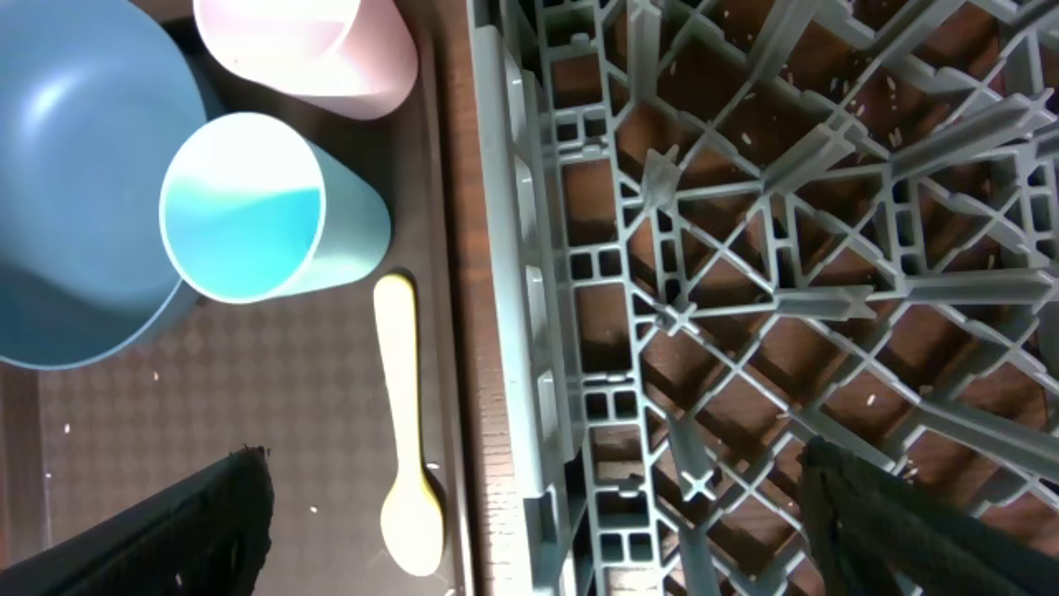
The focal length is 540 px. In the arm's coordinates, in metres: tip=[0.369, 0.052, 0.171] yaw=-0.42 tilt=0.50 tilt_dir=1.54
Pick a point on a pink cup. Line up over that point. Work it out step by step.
Pink cup: pixel (361, 81)
Spot straight below the gripper: (596, 381)
Gap right in the image ~ -0.101 m
Gap up in the image ~ 0.135 m
Image right, in the arm's axes = (cos(yaw), sin(yaw)) = (cos(-0.42), sin(-0.42)) = (0.913, -0.408)
Image up, in the arm's axes = (-sin(yaw), cos(yaw)) = (0.408, 0.913)
Move = gap right * image right + gap up * image up = -0.101 * (0.913, -0.408) + 0.135 * (0.408, 0.913) = (-0.037, 0.164) m
Target = tip + move = (0.369, 0.052) + (-0.037, 0.164) = (0.332, 0.216) m
Length of the move = sqrt((-0.037)**2 + 0.164**2) = 0.168 m
Lined up before the move (within 0.02 m)? 0.168 >= 0.02, so no
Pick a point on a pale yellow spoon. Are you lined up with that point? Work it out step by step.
Pale yellow spoon: pixel (414, 520)
Spot straight below the gripper: (596, 381)
Gap right in the image ~ -0.094 m
Gap up in the image ~ -0.076 m
Image right, in the arm's axes = (cos(yaw), sin(yaw)) = (cos(-0.42), sin(-0.42)) = (0.913, -0.408)
Image up, in the arm's axes = (-sin(yaw), cos(yaw)) = (0.408, 0.913)
Move = gap right * image right + gap up * image up = -0.094 * (0.913, -0.408) + (-0.076) * (0.408, 0.913) = (-0.117, -0.031) m
Target = tip + move = (0.369, 0.052) + (-0.117, -0.031) = (0.252, 0.021) m
Length of the move = sqrt((-0.117)**2 + (-0.031)**2) = 0.121 m
Lined up (within 0.02 m)? 0.121 >= 0.02, so no
